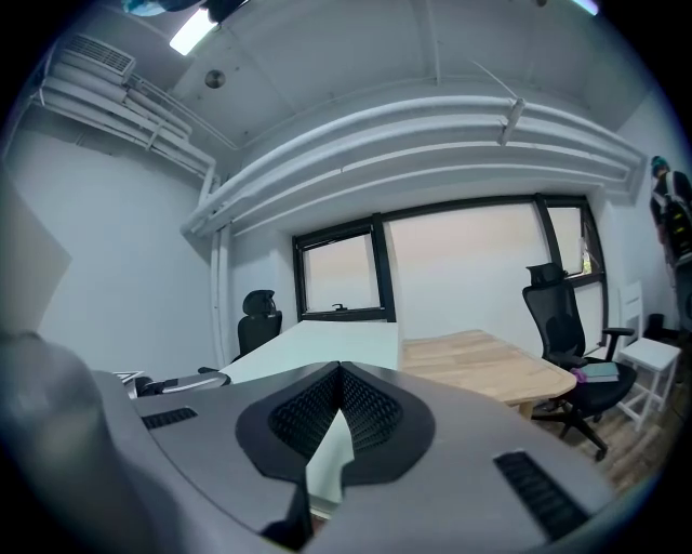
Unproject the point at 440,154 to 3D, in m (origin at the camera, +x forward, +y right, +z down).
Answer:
(0.916, 0.679, -0.902)

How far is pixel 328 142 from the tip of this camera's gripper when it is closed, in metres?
1.098

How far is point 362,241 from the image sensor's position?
144.3 cm

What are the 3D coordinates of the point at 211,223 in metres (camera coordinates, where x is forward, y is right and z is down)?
(1.351, -1.379, -0.571)

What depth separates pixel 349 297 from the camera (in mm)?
1450

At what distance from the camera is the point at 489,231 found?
1.086m

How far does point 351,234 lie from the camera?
4.705ft

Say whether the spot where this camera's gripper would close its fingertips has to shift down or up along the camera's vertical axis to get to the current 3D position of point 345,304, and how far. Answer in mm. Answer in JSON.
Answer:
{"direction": "down", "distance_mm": 175}

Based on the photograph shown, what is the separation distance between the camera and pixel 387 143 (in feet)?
2.732

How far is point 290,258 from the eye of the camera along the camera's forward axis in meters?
1.558

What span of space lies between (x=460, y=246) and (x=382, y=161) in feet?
2.937

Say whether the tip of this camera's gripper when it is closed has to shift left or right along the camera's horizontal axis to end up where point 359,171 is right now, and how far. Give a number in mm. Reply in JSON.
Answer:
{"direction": "right", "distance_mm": 106}

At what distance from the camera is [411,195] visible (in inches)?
44.09

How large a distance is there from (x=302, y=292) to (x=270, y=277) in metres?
0.334

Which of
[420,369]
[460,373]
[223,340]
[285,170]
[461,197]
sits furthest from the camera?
[223,340]

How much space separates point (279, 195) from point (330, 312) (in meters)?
1.137

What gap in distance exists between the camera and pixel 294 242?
1617 millimetres

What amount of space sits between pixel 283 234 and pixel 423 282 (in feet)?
4.412

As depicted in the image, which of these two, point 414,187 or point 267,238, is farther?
point 267,238

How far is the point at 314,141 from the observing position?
2.527ft

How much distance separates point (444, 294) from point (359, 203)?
98.3 cm

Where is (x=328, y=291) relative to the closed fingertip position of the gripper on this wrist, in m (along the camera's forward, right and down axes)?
(1.418, -0.164, 0.064)

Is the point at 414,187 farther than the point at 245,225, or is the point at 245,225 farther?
the point at 245,225

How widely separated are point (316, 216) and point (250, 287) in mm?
939

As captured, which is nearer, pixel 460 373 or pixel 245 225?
pixel 460 373

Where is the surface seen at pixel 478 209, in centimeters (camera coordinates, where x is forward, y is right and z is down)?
(112.3, 113.5, -60.1)

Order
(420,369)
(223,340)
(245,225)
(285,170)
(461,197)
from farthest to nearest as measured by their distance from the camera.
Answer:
(245,225) → (223,340) → (461,197) → (285,170) → (420,369)
